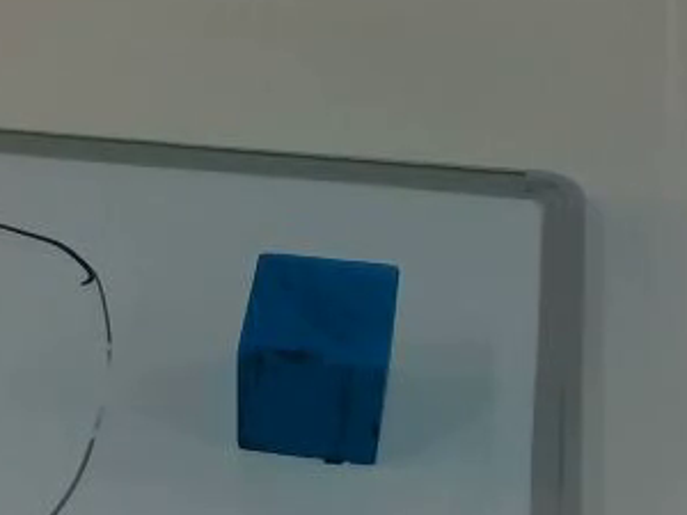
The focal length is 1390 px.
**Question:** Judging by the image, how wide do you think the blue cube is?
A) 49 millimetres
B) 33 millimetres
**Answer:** A)

